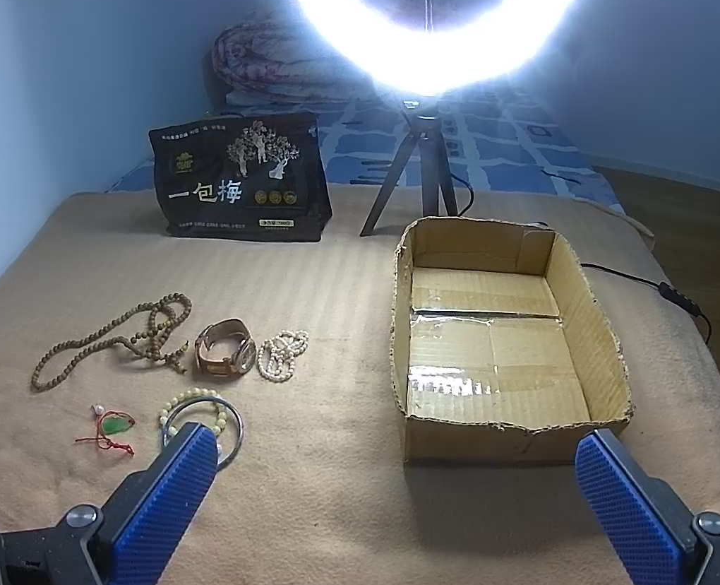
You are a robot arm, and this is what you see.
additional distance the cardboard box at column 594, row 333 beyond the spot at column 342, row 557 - 9.0 cm
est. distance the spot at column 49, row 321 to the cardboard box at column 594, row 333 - 60.0 cm
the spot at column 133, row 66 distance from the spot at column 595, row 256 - 99.8 cm
